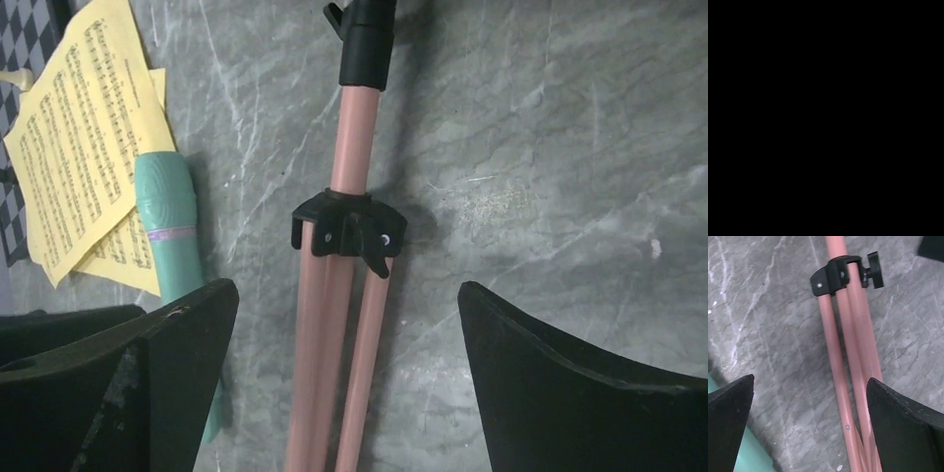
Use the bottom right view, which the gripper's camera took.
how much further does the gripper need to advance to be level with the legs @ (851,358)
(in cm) Roughly 5.1 cm ahead of the tips.
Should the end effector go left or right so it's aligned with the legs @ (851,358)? Right!
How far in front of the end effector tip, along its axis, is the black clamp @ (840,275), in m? Around 0.098 m forward.
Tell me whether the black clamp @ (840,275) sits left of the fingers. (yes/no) No.
